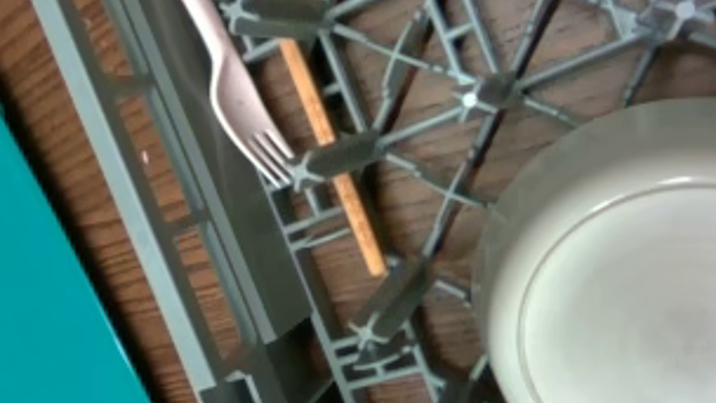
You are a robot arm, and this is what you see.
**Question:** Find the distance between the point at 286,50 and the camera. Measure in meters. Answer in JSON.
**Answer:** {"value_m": 0.291}

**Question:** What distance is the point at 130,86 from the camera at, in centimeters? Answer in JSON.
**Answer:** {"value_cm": 26.3}

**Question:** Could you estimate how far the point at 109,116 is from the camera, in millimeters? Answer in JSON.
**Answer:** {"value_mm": 241}

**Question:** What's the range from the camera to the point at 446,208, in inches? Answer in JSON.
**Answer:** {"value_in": 12.2}

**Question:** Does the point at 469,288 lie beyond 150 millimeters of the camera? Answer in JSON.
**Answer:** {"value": true}

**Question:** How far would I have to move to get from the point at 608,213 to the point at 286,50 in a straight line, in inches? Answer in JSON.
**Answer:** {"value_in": 5.3}

